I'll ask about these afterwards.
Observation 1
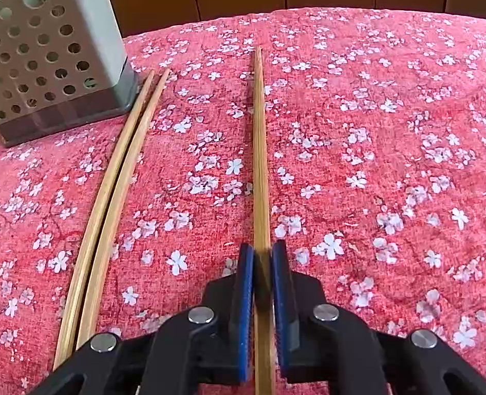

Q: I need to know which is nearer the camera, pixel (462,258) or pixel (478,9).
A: pixel (462,258)
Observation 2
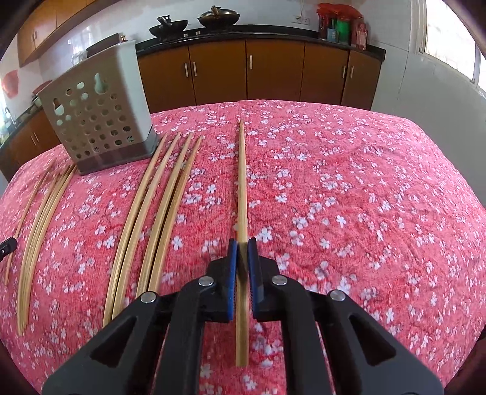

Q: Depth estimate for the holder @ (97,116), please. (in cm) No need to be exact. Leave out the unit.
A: 15
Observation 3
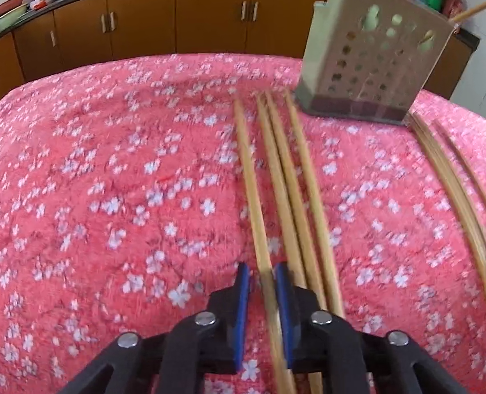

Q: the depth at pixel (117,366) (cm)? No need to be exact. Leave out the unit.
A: 5
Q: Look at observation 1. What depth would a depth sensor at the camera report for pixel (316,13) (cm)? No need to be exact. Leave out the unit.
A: 28
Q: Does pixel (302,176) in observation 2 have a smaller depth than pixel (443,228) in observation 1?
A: no
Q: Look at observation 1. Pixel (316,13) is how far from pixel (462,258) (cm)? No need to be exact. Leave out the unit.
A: 27
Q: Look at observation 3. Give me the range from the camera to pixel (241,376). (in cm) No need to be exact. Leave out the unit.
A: 10
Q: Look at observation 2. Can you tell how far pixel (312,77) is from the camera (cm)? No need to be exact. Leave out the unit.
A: 113
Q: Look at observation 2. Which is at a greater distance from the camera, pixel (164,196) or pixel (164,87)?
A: pixel (164,87)
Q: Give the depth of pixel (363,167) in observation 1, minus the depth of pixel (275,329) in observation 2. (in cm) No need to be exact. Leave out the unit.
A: 6
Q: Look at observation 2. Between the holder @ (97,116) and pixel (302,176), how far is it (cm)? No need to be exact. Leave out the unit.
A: 23
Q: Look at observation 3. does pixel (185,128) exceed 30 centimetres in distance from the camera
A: no
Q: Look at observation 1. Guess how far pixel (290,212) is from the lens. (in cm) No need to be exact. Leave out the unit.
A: 14
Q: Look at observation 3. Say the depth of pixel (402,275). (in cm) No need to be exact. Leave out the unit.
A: 13
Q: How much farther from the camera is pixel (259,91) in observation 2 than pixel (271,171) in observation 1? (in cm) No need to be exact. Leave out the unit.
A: 106
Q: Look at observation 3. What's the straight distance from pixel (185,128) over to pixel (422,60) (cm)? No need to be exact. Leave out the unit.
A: 24
